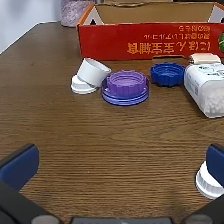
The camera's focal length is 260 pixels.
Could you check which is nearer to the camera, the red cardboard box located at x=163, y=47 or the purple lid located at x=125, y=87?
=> purple lid
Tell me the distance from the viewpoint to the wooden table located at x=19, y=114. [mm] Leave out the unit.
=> 332
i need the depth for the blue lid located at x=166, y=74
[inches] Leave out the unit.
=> 15
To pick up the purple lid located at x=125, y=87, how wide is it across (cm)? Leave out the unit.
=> 6
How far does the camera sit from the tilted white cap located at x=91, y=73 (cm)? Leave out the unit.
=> 37
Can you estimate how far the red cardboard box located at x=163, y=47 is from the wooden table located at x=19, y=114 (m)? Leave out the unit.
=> 0.27
